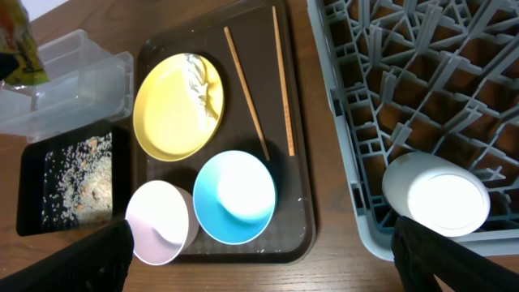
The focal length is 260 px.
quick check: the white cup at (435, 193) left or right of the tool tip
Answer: right
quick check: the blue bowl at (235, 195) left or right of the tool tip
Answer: left
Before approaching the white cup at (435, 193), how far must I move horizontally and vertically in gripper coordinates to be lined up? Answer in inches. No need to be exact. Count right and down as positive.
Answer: [6, 2]
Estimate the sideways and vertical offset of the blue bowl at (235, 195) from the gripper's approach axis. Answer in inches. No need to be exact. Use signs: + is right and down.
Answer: [-1, 6]
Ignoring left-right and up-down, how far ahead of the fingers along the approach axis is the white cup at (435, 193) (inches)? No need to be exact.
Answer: 4
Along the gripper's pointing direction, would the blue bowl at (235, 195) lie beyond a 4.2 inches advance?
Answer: yes
